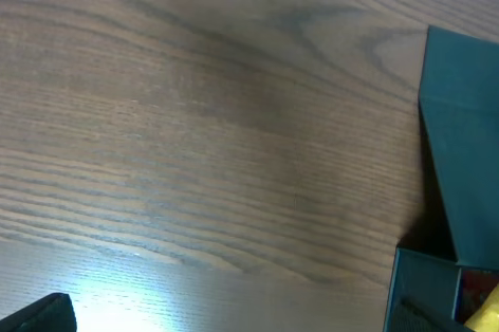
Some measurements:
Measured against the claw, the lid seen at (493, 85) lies right.
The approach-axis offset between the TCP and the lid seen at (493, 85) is 33cm.
